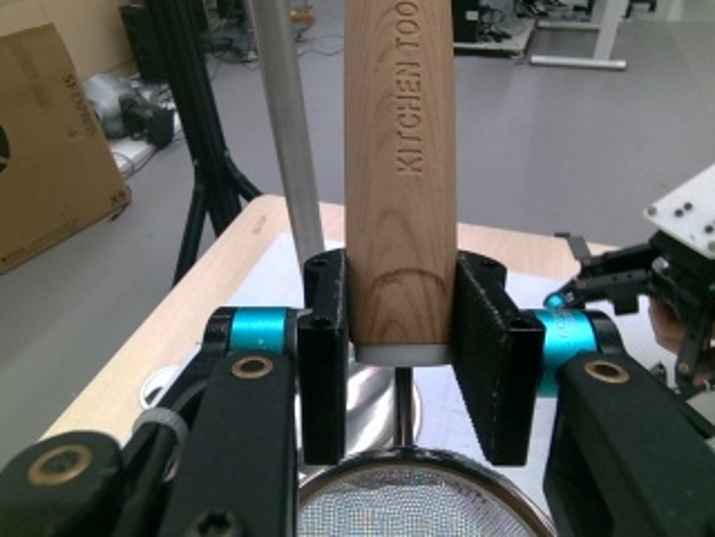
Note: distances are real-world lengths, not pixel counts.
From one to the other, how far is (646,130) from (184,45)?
188.8 cm

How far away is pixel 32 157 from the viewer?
1.52m

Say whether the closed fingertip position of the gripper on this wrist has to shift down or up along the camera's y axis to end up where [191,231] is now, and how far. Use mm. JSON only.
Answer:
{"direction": "up", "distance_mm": 111}

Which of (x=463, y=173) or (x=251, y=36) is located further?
(x=251, y=36)

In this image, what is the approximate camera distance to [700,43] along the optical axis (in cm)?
284.0

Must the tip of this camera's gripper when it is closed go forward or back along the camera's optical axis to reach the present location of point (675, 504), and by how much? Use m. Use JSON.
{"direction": "back", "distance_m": 0.067}

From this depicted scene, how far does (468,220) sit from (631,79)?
5.130 feet

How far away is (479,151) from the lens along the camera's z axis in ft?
6.59

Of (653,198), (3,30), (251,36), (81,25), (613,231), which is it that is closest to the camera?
(613,231)

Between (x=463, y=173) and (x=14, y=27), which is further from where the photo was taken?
(x=14, y=27)

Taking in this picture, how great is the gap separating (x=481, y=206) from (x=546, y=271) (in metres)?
1.18

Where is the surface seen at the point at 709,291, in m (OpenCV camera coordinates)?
(0.231, 0.016, 0.319)

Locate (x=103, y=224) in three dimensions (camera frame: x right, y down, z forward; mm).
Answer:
(-926, -159, 1756)

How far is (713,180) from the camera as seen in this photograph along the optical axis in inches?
12.28

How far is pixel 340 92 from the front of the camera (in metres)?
2.54

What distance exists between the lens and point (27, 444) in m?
1.10

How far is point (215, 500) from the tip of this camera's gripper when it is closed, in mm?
72

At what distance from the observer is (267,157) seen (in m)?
2.09

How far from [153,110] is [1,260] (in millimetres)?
887

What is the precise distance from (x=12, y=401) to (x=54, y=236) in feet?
2.21

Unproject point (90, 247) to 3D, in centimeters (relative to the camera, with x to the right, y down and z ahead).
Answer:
(-92.2, -7.3, 166.0)

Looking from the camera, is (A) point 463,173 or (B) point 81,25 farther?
(B) point 81,25

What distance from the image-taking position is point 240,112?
2457mm

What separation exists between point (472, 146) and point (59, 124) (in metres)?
1.52

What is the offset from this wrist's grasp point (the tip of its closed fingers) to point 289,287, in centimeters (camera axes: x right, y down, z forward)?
(-8.6, 1.4, 43.9)

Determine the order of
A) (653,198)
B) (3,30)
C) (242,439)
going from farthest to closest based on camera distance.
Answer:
(3,30)
(653,198)
(242,439)

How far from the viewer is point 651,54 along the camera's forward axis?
273.9cm
